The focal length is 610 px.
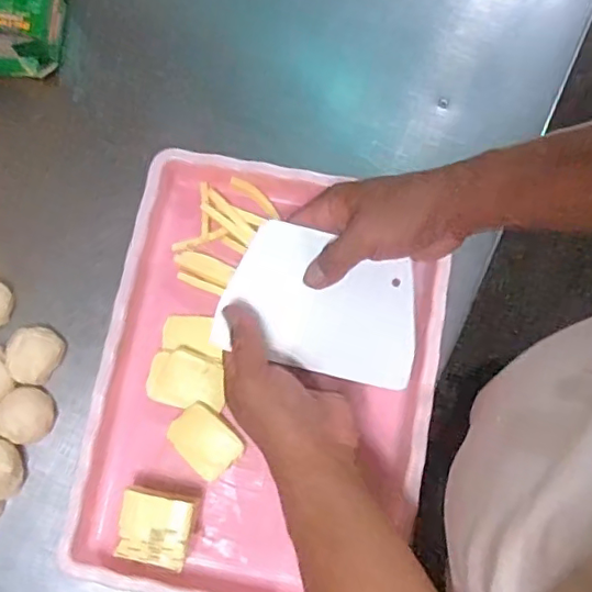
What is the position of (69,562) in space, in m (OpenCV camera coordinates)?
(-0.180, 0.212, 0.478)

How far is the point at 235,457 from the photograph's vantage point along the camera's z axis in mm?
523

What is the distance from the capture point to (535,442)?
326 mm

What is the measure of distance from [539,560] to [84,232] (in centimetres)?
47.8

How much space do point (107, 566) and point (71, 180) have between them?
35.5 centimetres

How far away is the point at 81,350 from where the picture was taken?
55.4 centimetres

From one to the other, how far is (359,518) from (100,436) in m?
0.247

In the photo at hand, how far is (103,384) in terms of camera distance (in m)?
0.525

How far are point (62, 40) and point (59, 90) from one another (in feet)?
0.163

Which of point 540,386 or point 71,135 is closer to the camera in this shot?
point 540,386

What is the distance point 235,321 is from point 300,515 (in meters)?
0.139

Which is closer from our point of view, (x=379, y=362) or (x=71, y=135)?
(x=379, y=362)

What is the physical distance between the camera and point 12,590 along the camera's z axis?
1.650 ft

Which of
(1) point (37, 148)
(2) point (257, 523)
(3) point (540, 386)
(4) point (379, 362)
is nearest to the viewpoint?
(3) point (540, 386)

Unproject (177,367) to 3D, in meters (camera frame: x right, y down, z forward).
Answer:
(-0.103, 0.062, 0.526)

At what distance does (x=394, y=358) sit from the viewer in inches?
18.67

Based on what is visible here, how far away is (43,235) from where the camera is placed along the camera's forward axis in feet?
1.919

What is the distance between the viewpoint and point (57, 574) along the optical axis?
0.506 metres

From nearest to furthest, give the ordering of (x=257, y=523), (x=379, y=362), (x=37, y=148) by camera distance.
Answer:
(x=379, y=362) → (x=257, y=523) → (x=37, y=148)

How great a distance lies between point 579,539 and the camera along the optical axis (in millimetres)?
270

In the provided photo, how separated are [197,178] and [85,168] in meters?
0.122

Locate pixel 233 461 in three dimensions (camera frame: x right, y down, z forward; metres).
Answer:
(-0.054, 0.143, 0.525)
